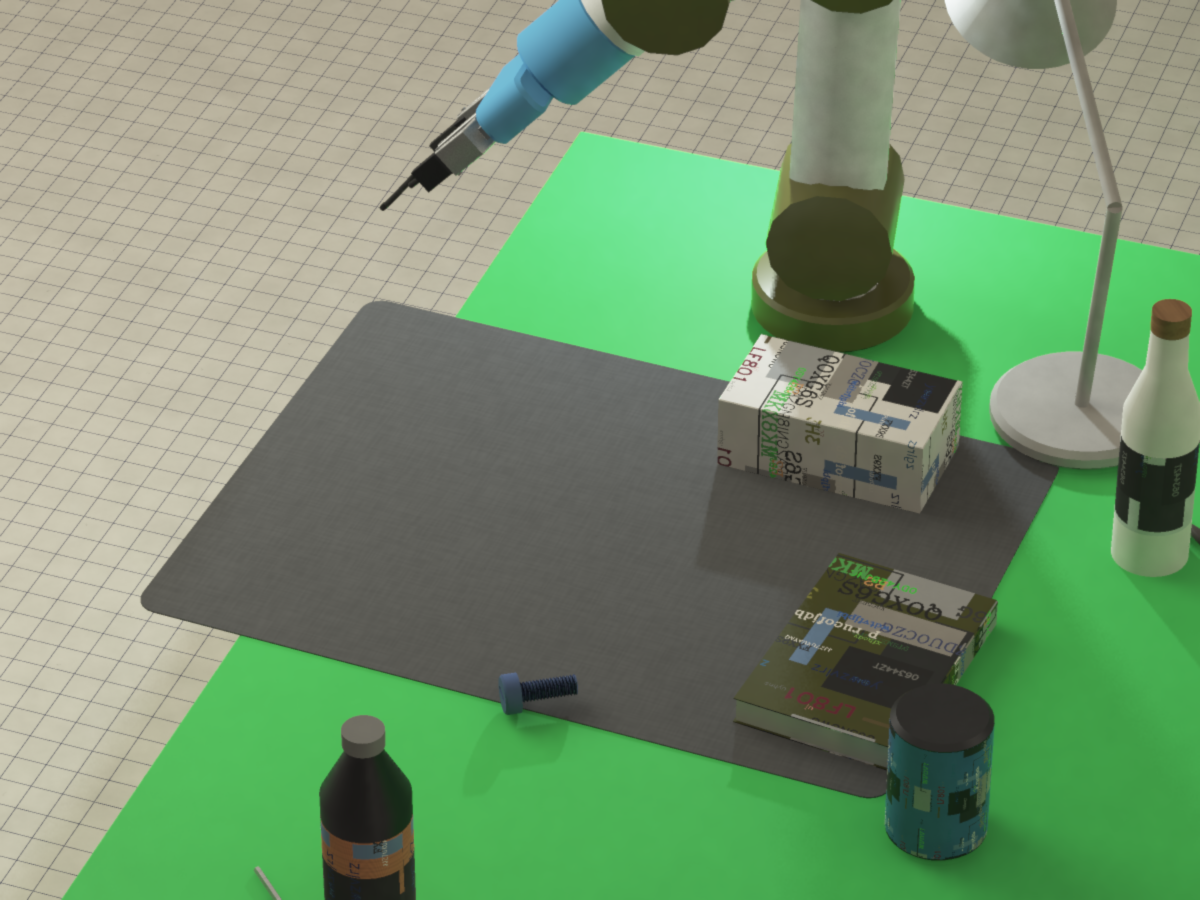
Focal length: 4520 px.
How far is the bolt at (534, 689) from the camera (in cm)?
343.3
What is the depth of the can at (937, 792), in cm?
325.4
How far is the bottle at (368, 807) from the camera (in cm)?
309.5
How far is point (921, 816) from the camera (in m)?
3.209
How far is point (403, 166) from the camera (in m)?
5.086
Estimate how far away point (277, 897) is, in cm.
319.9
